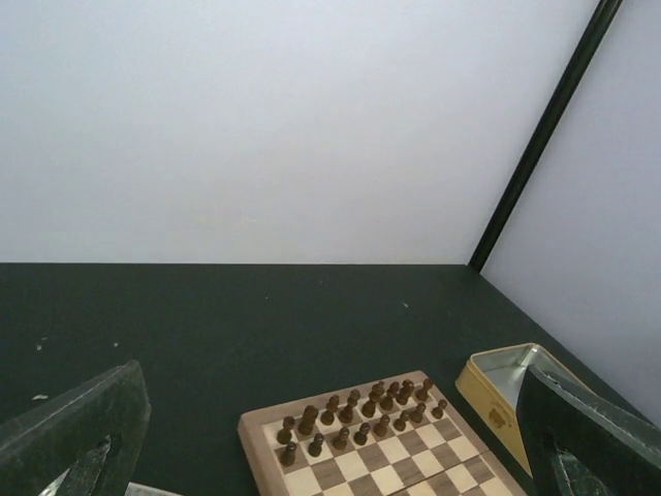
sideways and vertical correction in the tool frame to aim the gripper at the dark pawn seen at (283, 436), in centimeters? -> 5.8 cm left, 30.8 cm down
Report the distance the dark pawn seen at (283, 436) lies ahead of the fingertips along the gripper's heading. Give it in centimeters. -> roughly 24.1 cm
